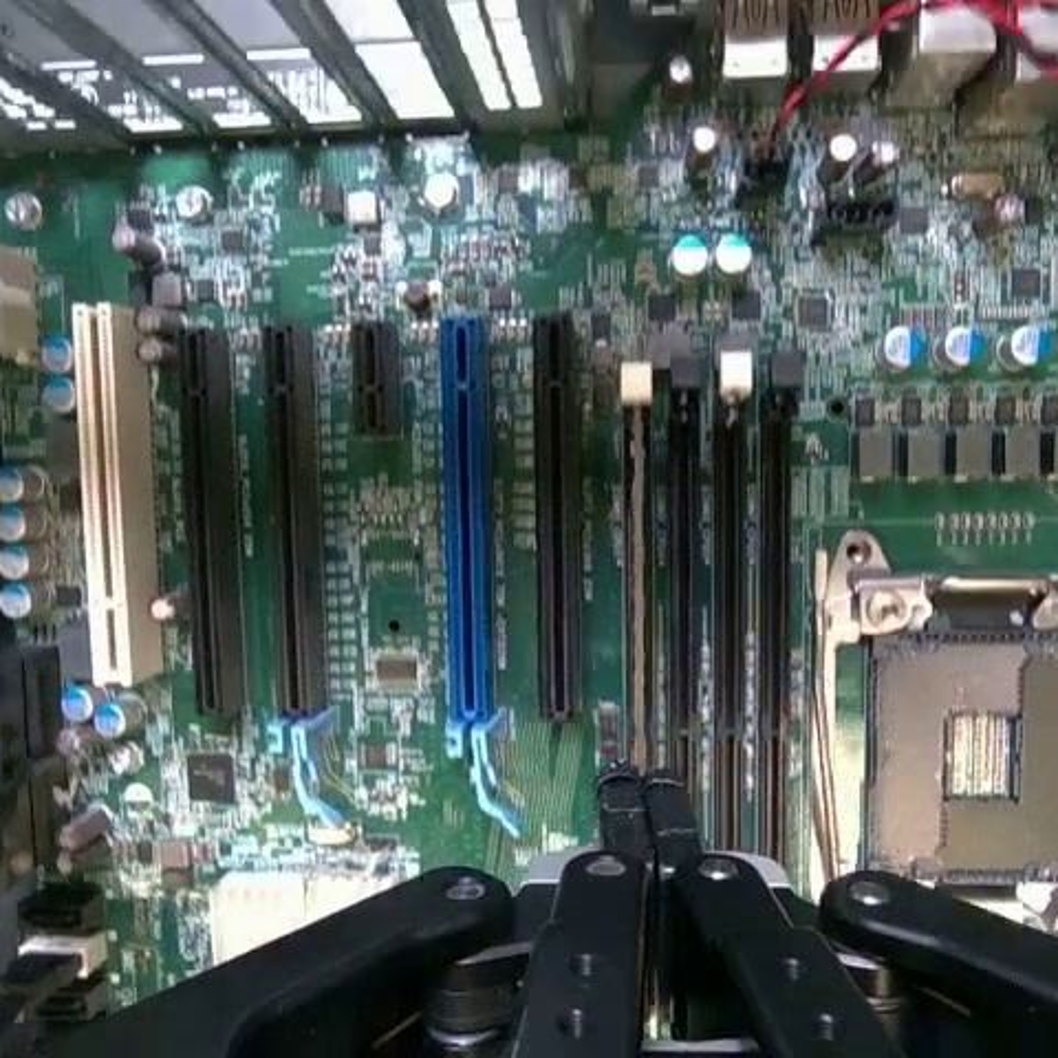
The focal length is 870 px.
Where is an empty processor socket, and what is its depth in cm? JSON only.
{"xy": [984, 739], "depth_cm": 19.6}
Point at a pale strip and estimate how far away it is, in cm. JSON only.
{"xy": [635, 574], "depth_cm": 19.6}
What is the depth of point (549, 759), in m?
0.205
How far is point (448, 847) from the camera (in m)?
0.209
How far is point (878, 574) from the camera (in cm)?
19.4
